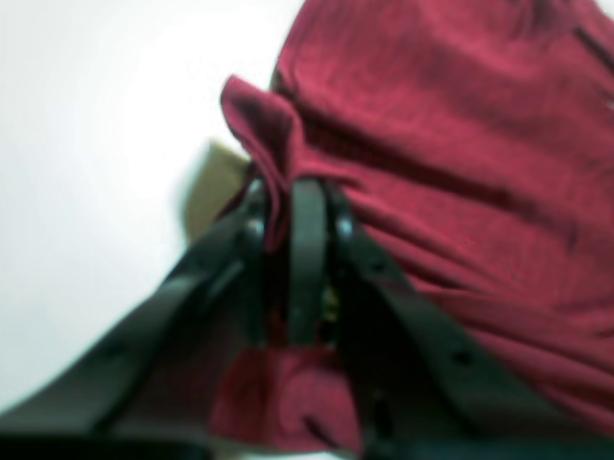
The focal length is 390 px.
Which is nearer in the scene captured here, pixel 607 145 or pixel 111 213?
pixel 111 213

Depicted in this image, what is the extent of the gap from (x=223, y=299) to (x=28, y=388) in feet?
0.33

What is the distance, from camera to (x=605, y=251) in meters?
0.23

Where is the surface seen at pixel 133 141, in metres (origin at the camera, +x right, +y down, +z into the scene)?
(-0.071, -0.036, 0.157)

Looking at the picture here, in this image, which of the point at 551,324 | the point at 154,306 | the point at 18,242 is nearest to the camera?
the point at 154,306

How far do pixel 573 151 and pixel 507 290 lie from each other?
108 mm

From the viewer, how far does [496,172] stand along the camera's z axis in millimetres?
204

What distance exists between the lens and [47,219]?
140 mm

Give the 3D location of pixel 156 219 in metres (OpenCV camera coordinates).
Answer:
(-0.060, -0.004, 0.154)

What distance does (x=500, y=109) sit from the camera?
0.22 m

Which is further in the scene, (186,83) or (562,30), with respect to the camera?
(562,30)

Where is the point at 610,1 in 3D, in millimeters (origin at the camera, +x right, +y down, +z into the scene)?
(222, -167, 296)

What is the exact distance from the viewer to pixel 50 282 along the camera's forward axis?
5.39 inches

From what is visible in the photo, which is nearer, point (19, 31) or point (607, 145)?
point (19, 31)

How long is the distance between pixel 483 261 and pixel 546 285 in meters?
0.04

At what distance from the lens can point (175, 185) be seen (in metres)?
0.16

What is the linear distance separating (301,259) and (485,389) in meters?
0.05

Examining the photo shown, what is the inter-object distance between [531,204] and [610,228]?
2.46 inches

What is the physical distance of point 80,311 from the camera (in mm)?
139

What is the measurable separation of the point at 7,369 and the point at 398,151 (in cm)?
17.4

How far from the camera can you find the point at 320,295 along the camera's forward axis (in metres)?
0.10

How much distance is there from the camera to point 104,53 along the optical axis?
0.16 m

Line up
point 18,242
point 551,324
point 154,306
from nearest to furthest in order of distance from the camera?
point 154,306 → point 18,242 → point 551,324
